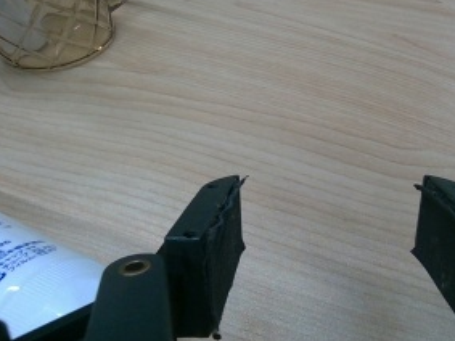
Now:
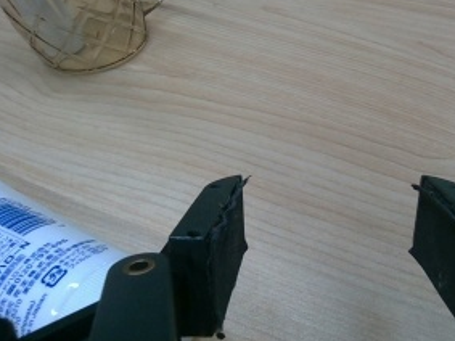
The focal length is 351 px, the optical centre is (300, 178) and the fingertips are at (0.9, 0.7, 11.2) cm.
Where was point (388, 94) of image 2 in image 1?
[362, 86]
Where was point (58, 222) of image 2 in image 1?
[4, 224]
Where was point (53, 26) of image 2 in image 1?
[8, 20]
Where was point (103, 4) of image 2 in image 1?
out of view
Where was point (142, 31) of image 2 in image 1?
[108, 28]
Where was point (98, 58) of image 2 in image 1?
[61, 55]
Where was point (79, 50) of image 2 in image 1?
[41, 47]
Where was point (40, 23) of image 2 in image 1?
out of view
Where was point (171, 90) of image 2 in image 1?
[138, 87]
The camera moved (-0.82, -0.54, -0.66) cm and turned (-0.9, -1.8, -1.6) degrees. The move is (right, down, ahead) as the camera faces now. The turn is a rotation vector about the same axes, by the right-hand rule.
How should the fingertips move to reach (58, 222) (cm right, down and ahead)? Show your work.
Match in image 1: (4, 224)
Lens distortion: small
With the camera's turn undone = (4, 224) rotated by (0.9, 1.8, 1.6) degrees = (22, 209)
Shift in x = 22 - 58 = -36 px
Pixels from centre = 22 - 300 = -278 px
Depth = (focal length * move right - pixels from centre * move ahead) / shift = (351 * (-0.82) - (-278) * (-0.66)) / (-36) = (-287.82 - 183.48) / (-36) = -471.3 / (-36) = 13.1 cm
Right of the camera = (x - centre x) * depth / focal length = (58 - 300) * 13.1 / 351 = -9.0 cm
Down from the camera = (y - centre y) * depth / focal length = (222 - 178) * 13.1 / 351 = 1.6 cm
From the fingertips = (right, down, depth) - fingertips = (-9.0, 1.6, 13.1) - (0.9, 0.7, 11.2) = (-9.9, 0.9, 1.9) cm
If I closed now, would that point be between the fingertips? no
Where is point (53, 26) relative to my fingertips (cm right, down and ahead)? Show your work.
Match in image 1: (8, 20)
Lens distortion: small
With the camera's turn undone = (8, 20) rotated by (0.9, 1.8, 1.6) degrees = (29, 10)
Shift in x = 29 - 53 = -24 px
Pixels from centre = 29 - 300 = -271 px
Depth = (focal length * move right - pixels from centre * move ahead) / shift = (351 * (-0.82) - (-271) * (-0.66)) / (-24) = (-287.82 - 178.86) / (-24) = -466.68 / (-24) = 19.4 cm
Right of the camera = (x - centre x) * depth / focal length = (53 - 300) * 19.4 / 351 = -13.7 cm
Down from the camera = (y - centre y) * depth / focal length = (26 - 178) * 19.4 / 351 = -8.4 cm
From the fingertips = (right, down, depth) - fingertips = (-13.7, -8.4, 19.4) - (0.9, 0.7, 11.2) = (-14.6, -9.1, 8.2) cm
If I closed now, would that point be between the fingertips? no
